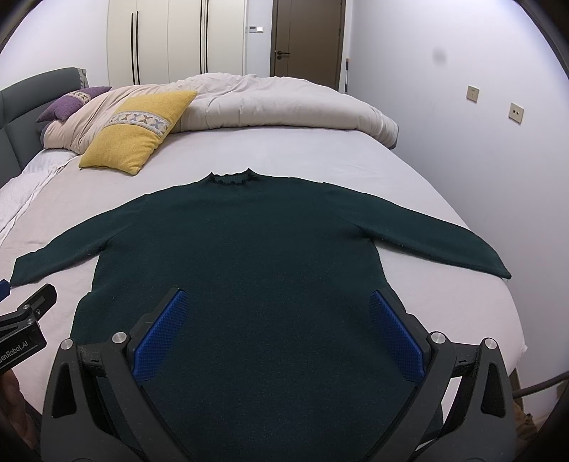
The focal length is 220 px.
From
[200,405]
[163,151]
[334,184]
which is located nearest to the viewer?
[200,405]

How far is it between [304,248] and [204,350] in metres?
0.214

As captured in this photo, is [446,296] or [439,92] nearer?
[446,296]

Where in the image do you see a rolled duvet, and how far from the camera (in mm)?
(277, 103), 745 mm

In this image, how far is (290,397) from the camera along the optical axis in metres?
0.180

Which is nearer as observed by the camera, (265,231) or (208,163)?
(265,231)

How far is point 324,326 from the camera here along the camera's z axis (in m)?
0.248

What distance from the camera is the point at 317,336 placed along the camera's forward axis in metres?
0.237

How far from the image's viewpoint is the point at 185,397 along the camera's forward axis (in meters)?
0.169

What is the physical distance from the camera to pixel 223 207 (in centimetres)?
41.9

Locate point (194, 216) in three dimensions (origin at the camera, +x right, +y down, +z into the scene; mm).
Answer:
(-160, -23, 394)

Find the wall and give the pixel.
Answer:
(498, 160)

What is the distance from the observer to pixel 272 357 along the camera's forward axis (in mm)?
217

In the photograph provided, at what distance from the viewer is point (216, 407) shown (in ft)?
0.542

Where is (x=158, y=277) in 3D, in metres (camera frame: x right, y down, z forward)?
(-0.181, 0.072, 0.289)

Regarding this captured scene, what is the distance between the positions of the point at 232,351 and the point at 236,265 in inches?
5.15

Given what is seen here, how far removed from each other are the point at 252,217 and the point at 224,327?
21.2 cm

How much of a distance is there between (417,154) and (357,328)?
1.583m

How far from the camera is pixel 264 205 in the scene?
0.427 meters

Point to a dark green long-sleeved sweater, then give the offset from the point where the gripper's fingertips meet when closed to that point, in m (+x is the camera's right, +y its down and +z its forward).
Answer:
(242,249), offset (-0.059, -0.005, 0.212)
